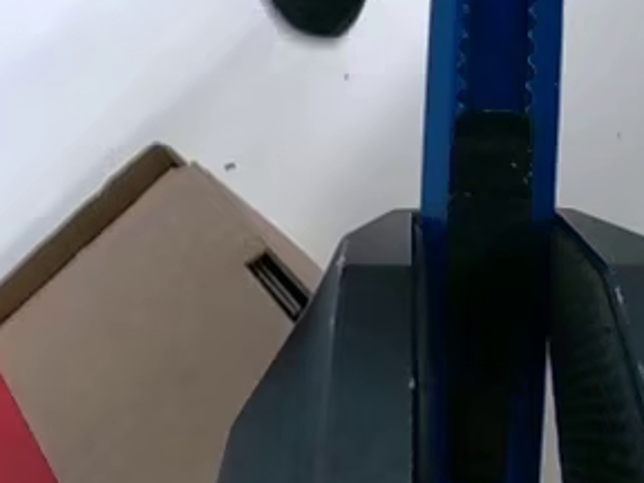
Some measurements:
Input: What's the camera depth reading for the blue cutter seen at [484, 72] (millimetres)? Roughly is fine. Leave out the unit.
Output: 94
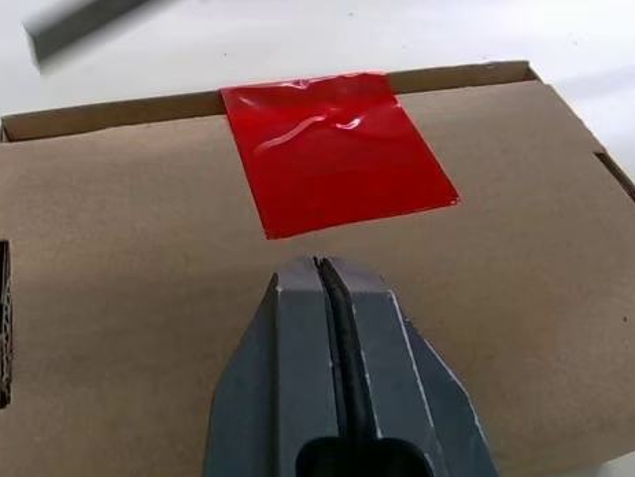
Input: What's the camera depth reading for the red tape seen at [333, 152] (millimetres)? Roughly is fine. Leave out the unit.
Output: 133
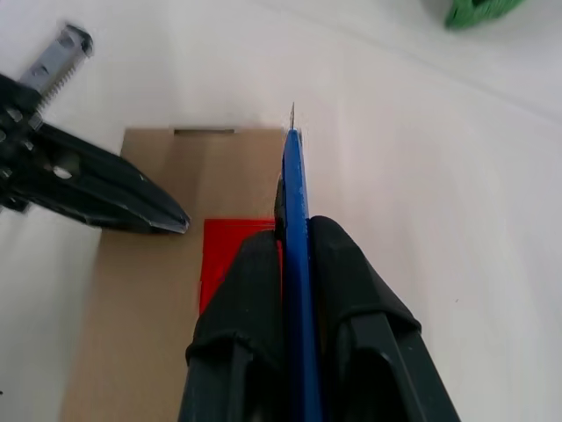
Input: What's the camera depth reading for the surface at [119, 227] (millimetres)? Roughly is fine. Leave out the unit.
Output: 154
